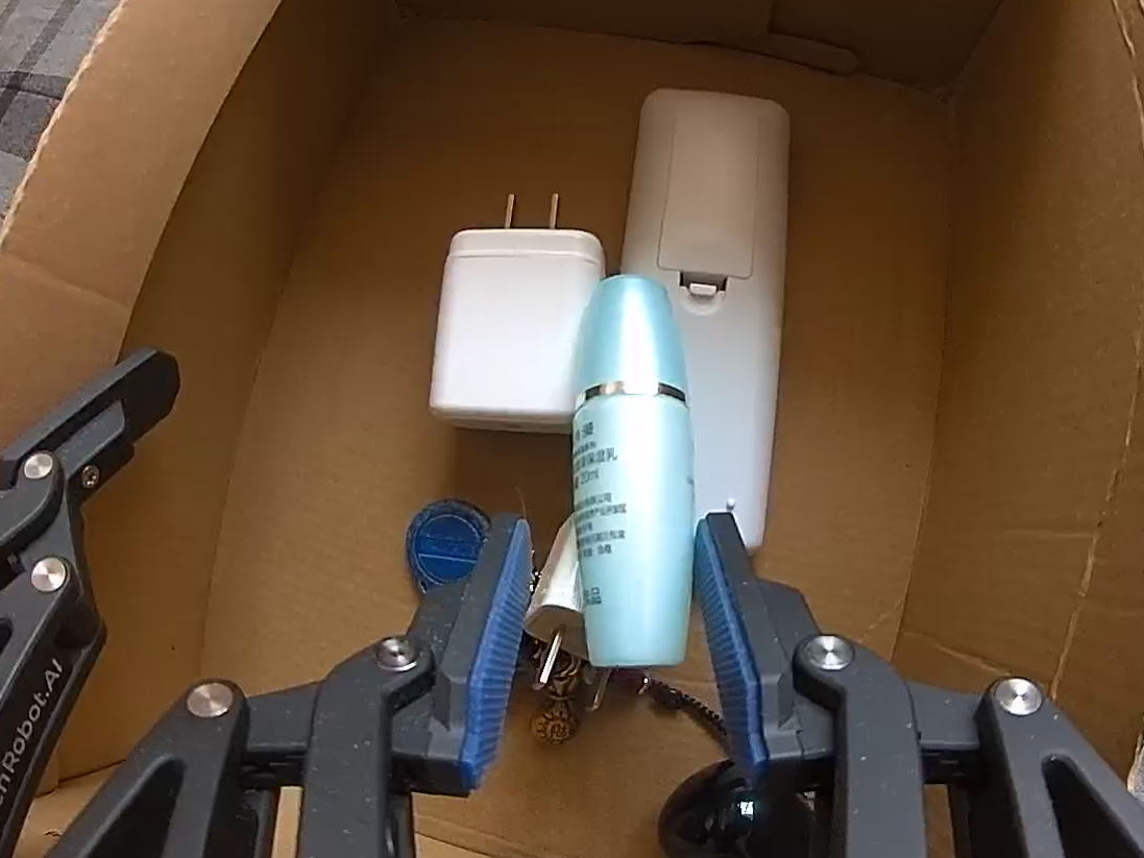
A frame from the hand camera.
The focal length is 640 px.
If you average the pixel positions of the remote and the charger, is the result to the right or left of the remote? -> left
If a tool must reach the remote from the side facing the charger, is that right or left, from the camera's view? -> left
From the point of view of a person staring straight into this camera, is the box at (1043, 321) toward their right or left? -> left
